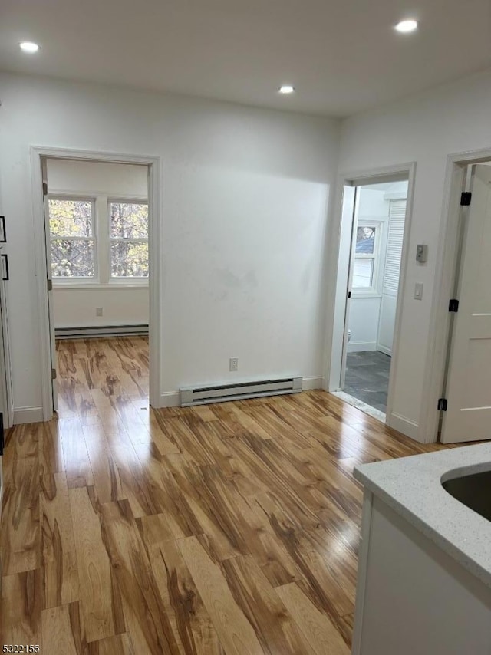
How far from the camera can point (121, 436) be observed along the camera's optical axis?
3617 millimetres

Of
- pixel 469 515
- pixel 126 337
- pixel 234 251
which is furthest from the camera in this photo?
pixel 126 337

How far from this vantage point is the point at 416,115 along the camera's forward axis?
3.52 metres

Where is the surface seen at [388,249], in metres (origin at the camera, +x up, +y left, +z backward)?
(1.06, -1.94, -6.37)

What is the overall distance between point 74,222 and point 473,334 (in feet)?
17.8

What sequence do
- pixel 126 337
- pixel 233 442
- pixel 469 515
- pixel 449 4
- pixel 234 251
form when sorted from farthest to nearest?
pixel 126 337 → pixel 234 251 → pixel 233 442 → pixel 449 4 → pixel 469 515

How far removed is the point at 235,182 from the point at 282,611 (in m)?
3.26

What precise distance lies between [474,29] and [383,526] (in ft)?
8.05

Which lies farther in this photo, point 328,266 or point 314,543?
point 328,266

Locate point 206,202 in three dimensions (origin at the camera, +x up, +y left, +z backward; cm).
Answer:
(107, 33, -401)

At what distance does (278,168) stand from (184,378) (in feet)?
6.80

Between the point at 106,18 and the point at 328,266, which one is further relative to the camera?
the point at 328,266

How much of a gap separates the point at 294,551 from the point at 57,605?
1095 millimetres

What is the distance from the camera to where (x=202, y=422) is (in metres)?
3.92

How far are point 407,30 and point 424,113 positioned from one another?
3.78 ft

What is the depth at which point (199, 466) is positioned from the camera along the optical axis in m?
3.17

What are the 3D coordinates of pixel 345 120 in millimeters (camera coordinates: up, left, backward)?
(1899, -916, -4289)

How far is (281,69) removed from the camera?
3045 millimetres

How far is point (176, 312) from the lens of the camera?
4074 millimetres

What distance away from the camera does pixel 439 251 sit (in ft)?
11.2

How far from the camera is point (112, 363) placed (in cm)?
558

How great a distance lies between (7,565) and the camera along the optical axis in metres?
2.16

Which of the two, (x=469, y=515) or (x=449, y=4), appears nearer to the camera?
(x=469, y=515)
